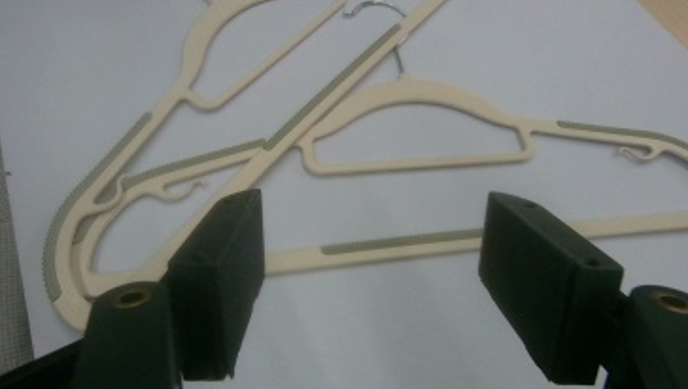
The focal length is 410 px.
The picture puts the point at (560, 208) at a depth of 26.5 cm.
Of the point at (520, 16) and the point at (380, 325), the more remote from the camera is the point at (520, 16).
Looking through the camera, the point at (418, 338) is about 22.1 cm away.
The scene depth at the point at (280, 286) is 22.4 cm.
